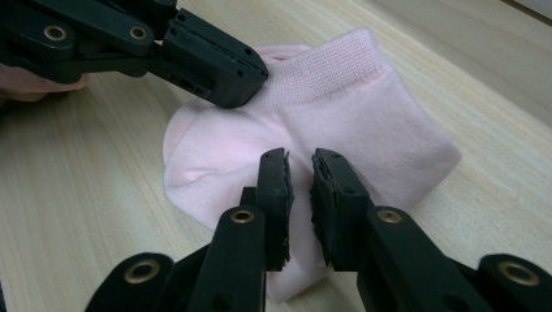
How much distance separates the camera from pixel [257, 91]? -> 103 mm
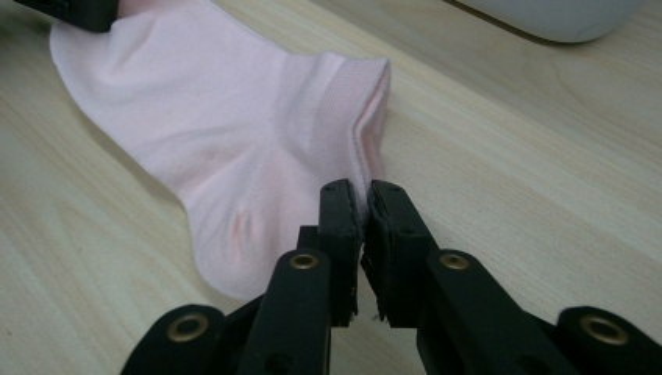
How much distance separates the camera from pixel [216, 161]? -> 132 mm
